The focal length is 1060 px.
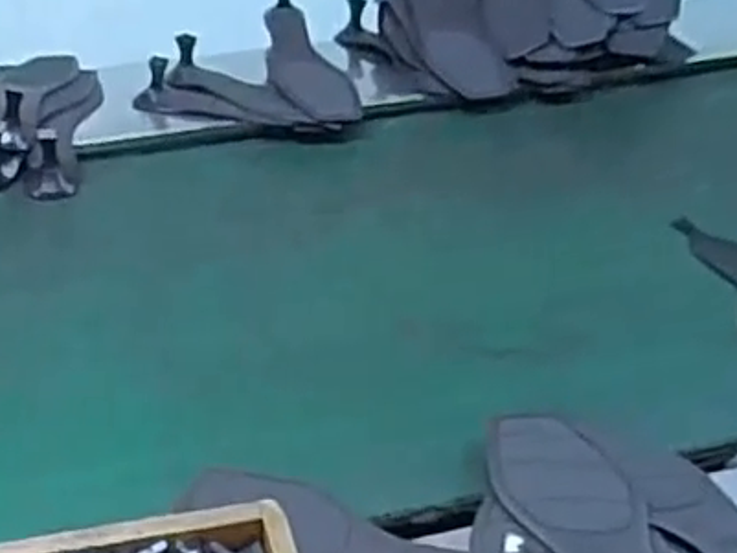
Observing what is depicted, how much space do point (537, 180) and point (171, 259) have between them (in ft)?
1.19

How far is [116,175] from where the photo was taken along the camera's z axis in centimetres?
102.7

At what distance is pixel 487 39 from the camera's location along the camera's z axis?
1.23 metres

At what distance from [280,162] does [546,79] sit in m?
0.33

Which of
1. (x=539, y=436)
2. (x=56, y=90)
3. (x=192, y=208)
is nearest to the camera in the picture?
(x=539, y=436)

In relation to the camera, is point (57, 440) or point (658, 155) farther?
point (658, 155)

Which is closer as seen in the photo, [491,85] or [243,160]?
[243,160]

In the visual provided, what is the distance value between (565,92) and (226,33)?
3.236 feet

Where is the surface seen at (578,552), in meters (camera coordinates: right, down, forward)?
(0.119, 0.159, 0.624)

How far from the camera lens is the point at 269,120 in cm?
110.7

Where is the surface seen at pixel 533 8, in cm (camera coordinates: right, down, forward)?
(18.5, -30.5, 124.7)

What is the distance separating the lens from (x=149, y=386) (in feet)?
2.54

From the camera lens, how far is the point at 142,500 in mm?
716

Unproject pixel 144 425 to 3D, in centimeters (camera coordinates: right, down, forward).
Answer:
(-16.3, 10.9, 75.5)

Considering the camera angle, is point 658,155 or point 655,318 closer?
point 655,318

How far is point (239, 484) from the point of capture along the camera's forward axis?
66.9 cm

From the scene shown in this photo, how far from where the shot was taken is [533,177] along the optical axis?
104.2 cm

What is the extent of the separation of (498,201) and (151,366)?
0.37 meters

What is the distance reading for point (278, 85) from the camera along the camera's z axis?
45.49 inches

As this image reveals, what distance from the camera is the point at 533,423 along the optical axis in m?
0.72

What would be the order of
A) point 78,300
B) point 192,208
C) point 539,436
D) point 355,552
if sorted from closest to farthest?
point 355,552, point 539,436, point 78,300, point 192,208

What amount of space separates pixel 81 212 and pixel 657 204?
0.54m

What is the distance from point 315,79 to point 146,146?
0.20 m
